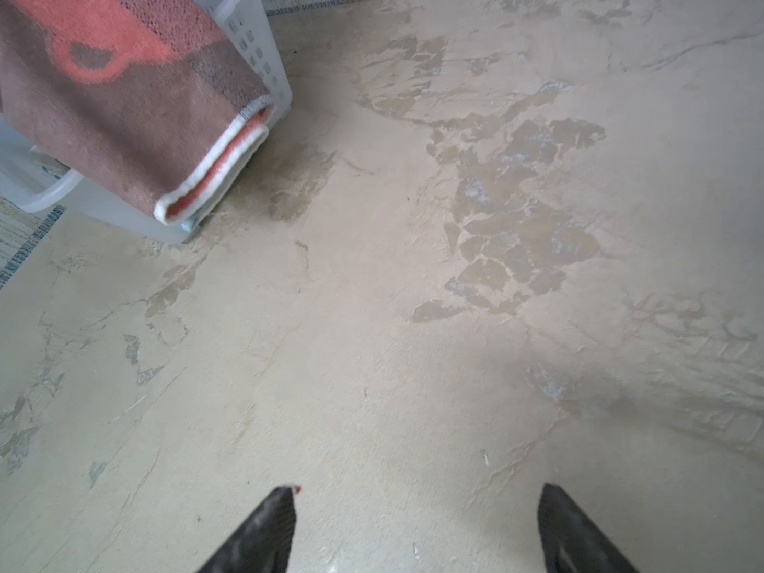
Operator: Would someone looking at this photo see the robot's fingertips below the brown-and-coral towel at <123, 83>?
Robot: yes
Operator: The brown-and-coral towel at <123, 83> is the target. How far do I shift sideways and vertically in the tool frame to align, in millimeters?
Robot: 196 millimeters to the left; 108 millimeters up
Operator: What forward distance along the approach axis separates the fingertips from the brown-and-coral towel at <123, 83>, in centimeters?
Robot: 22.0 centimeters
